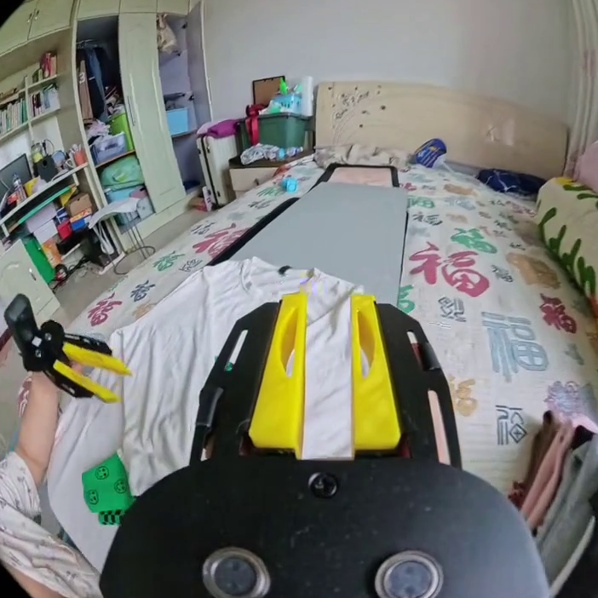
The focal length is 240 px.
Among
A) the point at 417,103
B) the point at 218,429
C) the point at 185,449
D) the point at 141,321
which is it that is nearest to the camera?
the point at 218,429

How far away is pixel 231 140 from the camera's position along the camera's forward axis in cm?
208.7

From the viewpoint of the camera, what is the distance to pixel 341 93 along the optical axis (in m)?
1.641

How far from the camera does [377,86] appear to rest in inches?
58.23

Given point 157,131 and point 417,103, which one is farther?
point 157,131

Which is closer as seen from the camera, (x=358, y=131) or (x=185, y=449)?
(x=185, y=449)

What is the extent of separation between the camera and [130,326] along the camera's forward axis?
0.549 meters

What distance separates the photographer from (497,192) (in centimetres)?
114.7

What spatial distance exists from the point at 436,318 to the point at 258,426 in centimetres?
51.6

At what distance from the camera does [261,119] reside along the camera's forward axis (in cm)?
177.0

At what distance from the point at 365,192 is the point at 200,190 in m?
2.535

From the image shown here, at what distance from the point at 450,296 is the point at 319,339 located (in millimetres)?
347

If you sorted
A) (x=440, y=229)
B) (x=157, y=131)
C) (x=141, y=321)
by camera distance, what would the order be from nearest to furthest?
1. (x=141, y=321)
2. (x=440, y=229)
3. (x=157, y=131)

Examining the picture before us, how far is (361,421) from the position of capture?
0.062m

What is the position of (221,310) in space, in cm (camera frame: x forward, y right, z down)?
(55.9, -18.6, 2.7)

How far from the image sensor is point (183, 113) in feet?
7.484

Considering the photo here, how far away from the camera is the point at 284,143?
6.033ft

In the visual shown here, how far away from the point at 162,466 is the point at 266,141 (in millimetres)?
2300

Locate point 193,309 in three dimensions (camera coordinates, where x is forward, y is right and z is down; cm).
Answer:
(56.9, -26.1, 2.5)

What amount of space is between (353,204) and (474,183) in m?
1.066

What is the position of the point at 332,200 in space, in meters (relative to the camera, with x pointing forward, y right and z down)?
(1.051, 0.148, -0.454)

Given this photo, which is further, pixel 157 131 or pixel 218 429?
pixel 157 131

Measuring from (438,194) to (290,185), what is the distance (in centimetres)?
80.9
